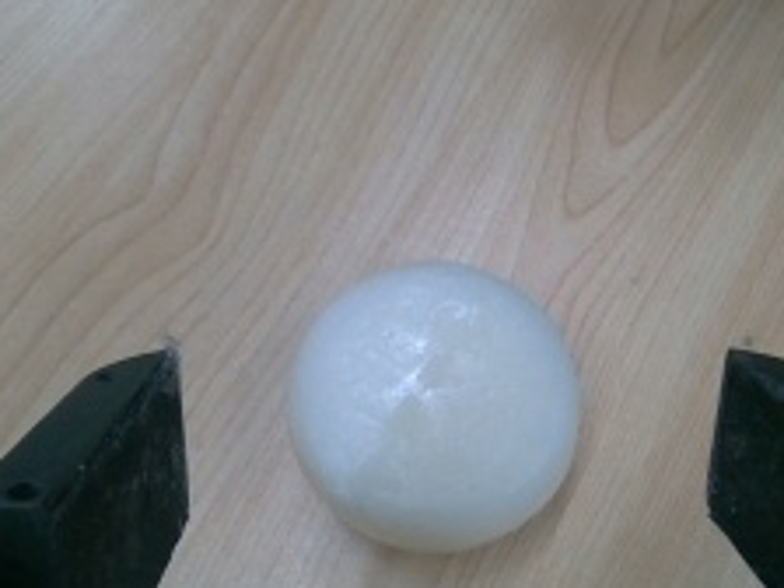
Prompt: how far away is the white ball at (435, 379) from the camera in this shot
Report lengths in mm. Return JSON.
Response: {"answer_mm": 162}

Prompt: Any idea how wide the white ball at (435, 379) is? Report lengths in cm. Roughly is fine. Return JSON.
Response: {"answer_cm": 6}

